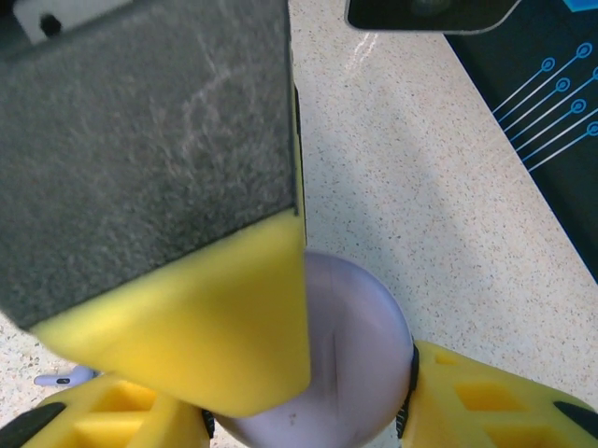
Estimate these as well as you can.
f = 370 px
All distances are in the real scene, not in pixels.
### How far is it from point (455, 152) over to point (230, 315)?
492 mm

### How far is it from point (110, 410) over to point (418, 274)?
344 mm

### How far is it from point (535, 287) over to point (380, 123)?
268 mm

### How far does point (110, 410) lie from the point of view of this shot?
68 mm

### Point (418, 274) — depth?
374 mm

